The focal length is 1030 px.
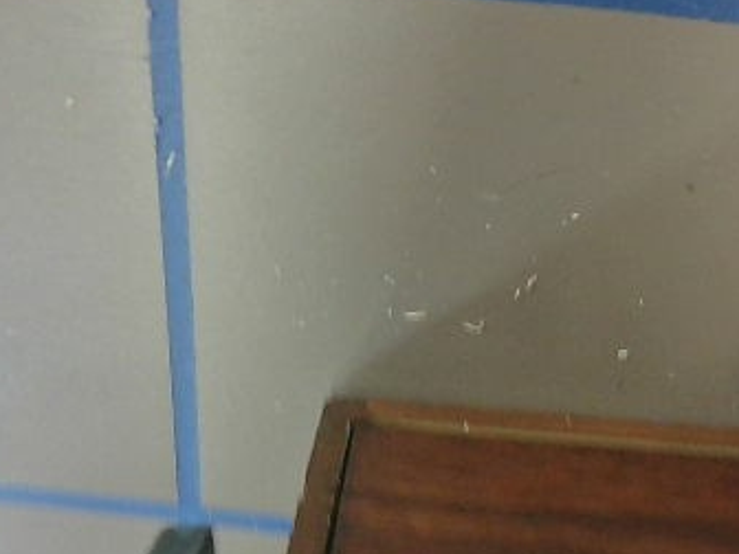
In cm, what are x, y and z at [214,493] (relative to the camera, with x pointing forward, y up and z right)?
(43.8, -9.1, -6.5)

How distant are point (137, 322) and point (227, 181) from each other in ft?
0.240

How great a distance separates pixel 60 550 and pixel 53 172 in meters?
0.190

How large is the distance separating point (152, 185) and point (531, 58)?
13.8cm

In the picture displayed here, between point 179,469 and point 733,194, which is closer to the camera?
point 733,194

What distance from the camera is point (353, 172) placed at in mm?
352

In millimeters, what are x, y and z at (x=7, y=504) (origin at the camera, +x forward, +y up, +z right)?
(456, -98, -155)

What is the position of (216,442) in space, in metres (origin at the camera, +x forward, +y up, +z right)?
(0.423, -0.067, -0.062)

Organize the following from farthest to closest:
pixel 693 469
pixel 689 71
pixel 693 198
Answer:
pixel 693 469 → pixel 693 198 → pixel 689 71

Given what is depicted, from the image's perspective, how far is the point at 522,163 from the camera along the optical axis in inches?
13.47

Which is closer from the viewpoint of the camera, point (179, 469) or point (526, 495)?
point (526, 495)

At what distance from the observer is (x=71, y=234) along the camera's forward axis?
1.242ft

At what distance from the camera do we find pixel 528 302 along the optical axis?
370 mm

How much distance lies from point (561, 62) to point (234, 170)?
0.117 meters

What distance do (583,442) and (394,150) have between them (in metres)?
0.130

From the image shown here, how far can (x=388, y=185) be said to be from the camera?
13.88 inches

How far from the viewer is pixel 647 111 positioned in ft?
1.073

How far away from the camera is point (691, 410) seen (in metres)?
0.387

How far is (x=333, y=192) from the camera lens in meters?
0.356

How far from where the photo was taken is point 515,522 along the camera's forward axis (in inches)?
13.50

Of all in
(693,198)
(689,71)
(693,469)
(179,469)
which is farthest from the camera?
(179,469)

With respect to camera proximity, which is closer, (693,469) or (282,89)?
(282,89)

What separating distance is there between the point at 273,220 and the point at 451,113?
75 millimetres
